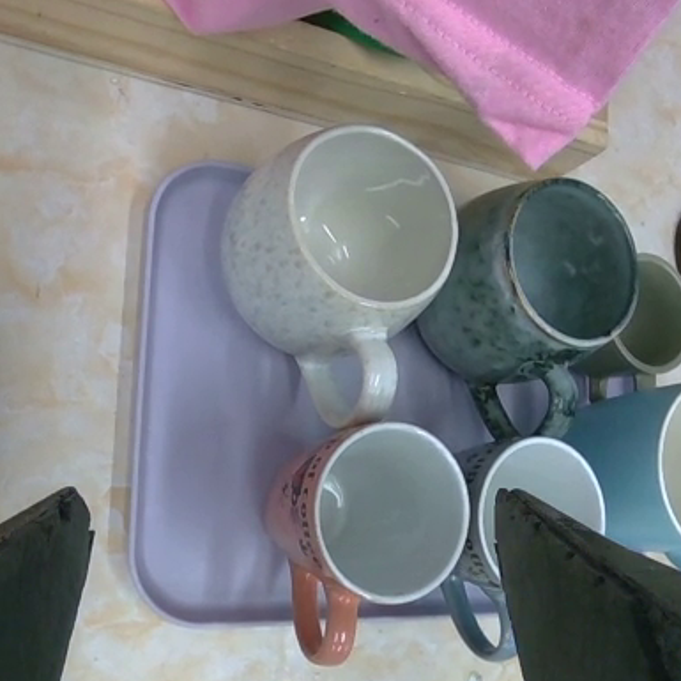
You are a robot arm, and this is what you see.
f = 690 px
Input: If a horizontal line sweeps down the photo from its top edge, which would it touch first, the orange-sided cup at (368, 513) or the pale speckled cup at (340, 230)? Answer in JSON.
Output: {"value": "the pale speckled cup"}
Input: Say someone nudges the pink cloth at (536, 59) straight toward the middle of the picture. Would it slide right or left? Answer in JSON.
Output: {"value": "left"}
